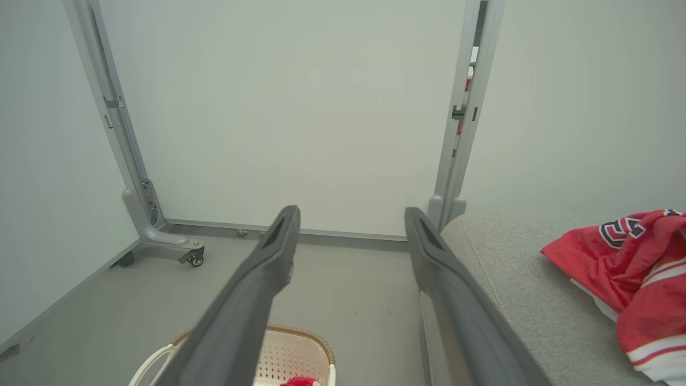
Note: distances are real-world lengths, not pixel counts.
**Question:** Distance of the spot at pixel [295, 84] relative to the spot at pixel [326, 127]? Answer in a sentence.
**Answer:** A straight line from the spot at pixel [326, 127] to the spot at pixel [295, 84] would be 138 millimetres long.

**Question:** Distance of the spot at pixel [350, 213] relative to the spot at pixel [636, 280]? Answer in a sentence.
**Answer:** A straight line from the spot at pixel [636, 280] to the spot at pixel [350, 213] would be 657 millimetres long.

**Question:** Distance of the spot at pixel [394, 113] relative to the spot at pixel [58, 22]? Answer in a sentence.
**Answer:** A straight line from the spot at pixel [58, 22] to the spot at pixel [394, 113] would be 806 millimetres long.

**Question:** If you measured from the camera, how much farther would the spot at pixel [295, 84] be than the spot at pixel [439, 261]? Answer in a sentence.
**Answer:** The depth offset of the spot at pixel [295, 84] relative to the spot at pixel [439, 261] is 613 millimetres.

